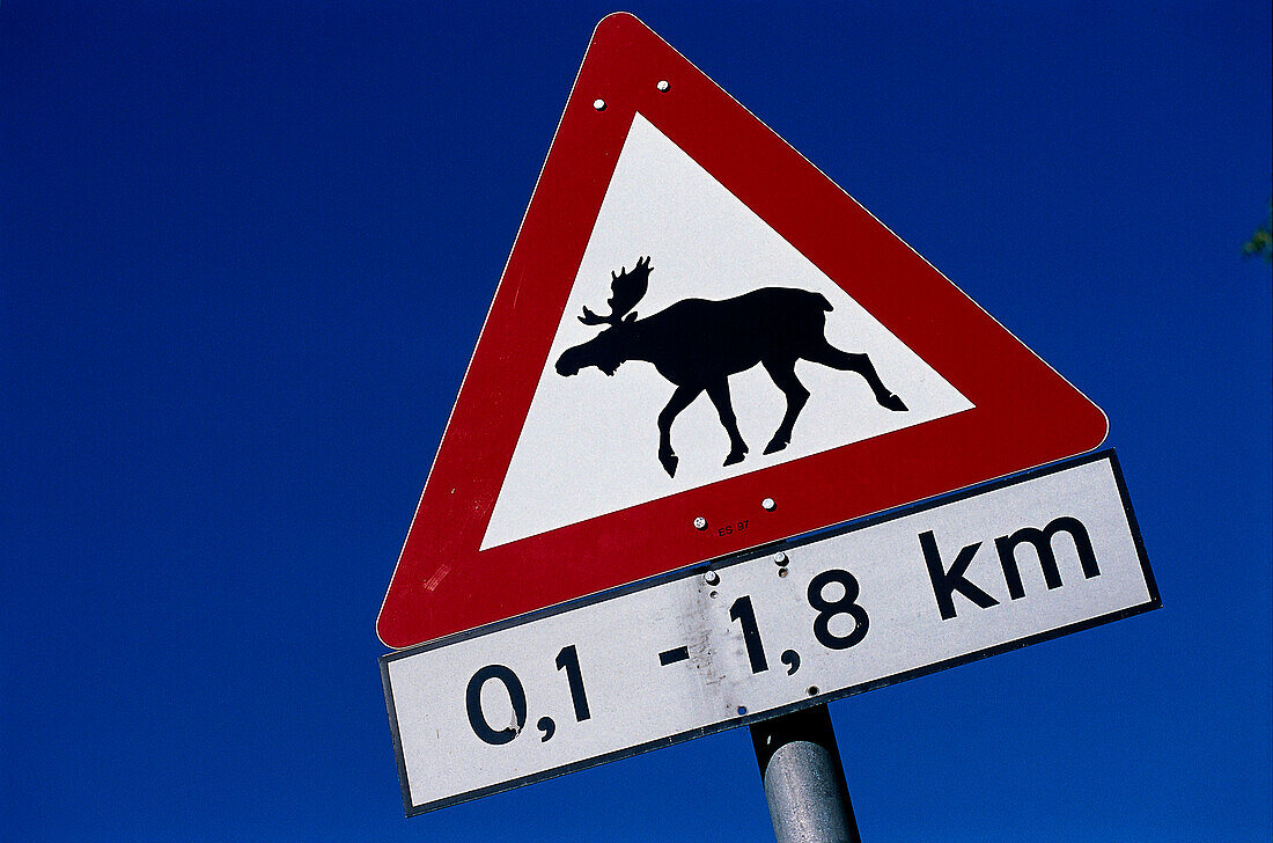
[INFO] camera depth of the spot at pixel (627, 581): 185 centimeters.
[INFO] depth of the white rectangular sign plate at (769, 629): 179 centimeters.
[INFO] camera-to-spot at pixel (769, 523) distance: 185 centimeters.
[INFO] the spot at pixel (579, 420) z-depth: 194 centimeters.
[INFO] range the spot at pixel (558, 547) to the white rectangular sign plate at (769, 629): 27 centimeters.
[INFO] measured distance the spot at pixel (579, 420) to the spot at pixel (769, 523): 26 centimeters.
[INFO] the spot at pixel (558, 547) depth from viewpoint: 189 centimeters.
